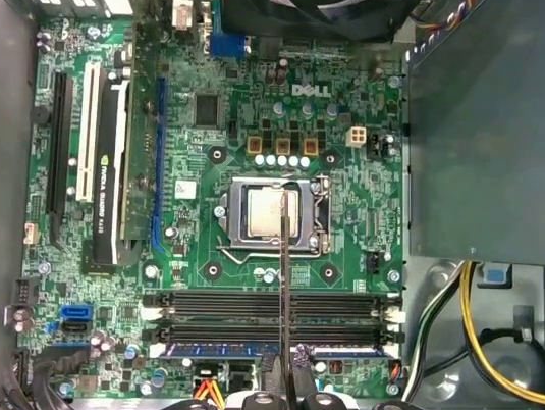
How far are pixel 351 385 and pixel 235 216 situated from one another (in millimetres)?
132

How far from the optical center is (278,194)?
26.1 cm

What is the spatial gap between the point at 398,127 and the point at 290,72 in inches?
3.24

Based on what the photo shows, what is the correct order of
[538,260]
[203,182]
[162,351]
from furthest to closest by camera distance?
[203,182]
[162,351]
[538,260]

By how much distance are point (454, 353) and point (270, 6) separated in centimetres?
25.0

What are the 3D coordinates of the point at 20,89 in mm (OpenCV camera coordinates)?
(-158, -73, 248)

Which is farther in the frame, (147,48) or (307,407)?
(147,48)

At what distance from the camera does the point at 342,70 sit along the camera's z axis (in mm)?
279

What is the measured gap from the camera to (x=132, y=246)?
217mm

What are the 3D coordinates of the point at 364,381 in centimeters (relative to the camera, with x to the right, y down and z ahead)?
(6.0, 11.5, 26.1)

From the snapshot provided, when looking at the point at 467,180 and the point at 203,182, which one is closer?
the point at 467,180

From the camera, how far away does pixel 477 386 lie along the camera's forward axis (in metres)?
0.28

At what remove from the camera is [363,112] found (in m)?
0.28

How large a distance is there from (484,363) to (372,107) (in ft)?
0.56

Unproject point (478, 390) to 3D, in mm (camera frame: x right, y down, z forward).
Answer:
(142, 128, 277)

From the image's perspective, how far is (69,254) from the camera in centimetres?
25.0

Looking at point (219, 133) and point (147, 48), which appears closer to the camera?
point (147, 48)

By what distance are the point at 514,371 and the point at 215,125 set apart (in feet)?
0.88

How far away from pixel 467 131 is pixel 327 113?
8.8cm

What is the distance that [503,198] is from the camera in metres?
0.18

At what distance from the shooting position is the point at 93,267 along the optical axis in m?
0.25

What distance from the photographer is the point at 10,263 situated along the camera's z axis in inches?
9.44

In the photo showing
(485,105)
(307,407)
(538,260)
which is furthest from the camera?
(485,105)
